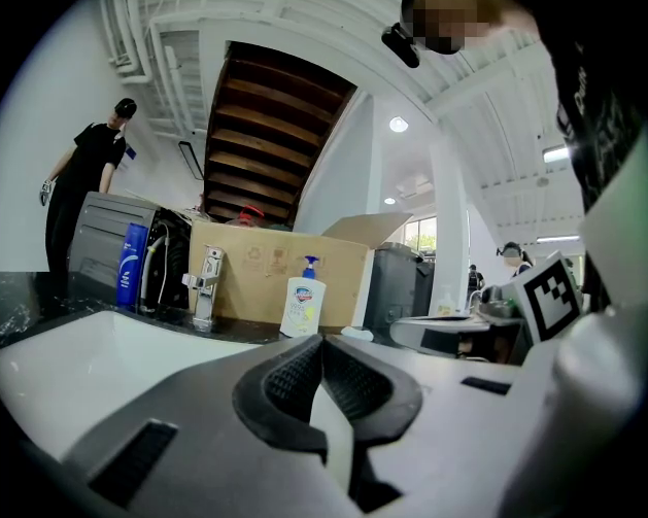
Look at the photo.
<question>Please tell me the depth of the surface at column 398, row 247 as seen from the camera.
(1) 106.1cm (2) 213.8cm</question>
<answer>1</answer>
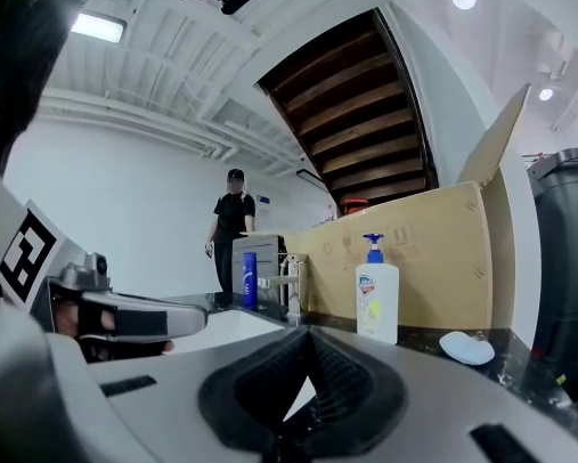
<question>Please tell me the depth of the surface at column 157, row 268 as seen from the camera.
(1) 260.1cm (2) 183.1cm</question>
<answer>2</answer>
